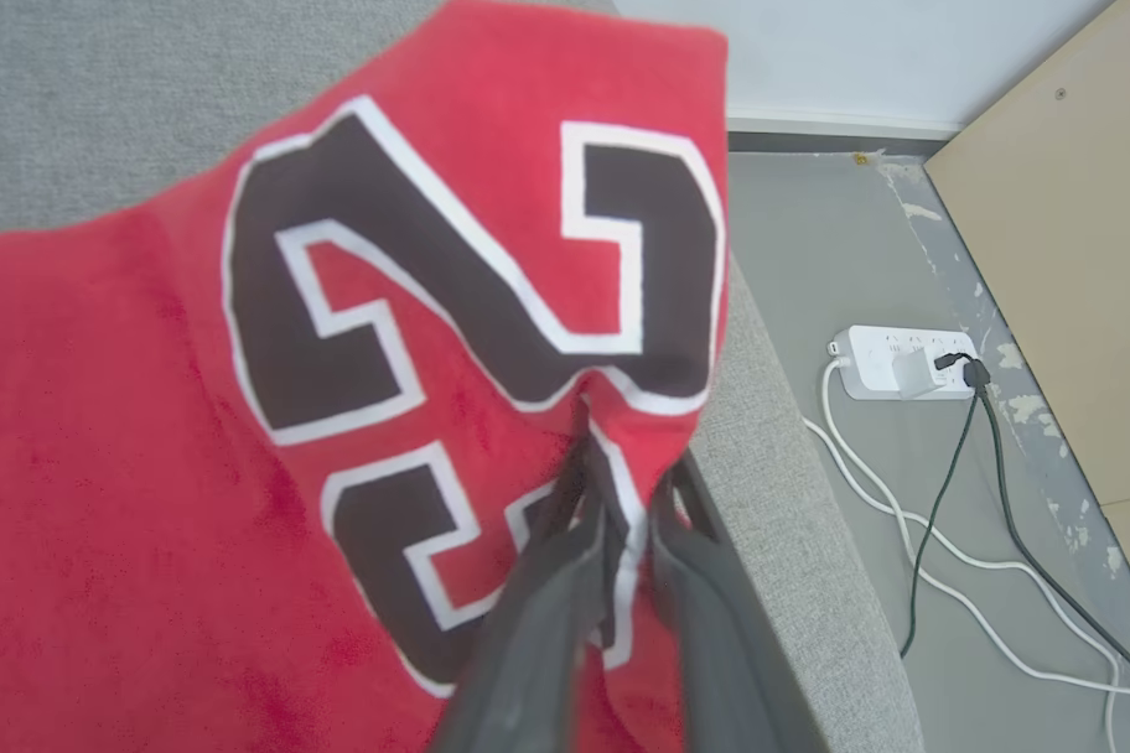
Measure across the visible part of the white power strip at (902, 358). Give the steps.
Physical span ~ 9.3 cm
Edges: (902, 328), (902, 399)
Span in pixels = 399 - 328 = 71 px
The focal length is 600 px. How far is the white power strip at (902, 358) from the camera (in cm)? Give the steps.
Distance from the camera = focal length * physical span / span in pixels = 600 * 9.3 / 71 = 78.6 cm
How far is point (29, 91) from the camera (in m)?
0.156
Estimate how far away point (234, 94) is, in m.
0.183
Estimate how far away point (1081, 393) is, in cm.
82.1
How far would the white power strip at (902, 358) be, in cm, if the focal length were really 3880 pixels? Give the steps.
Distance from the camera = focal length * physical span / span in pixels = 3880 * 9.3 / 71 = 508.2 cm
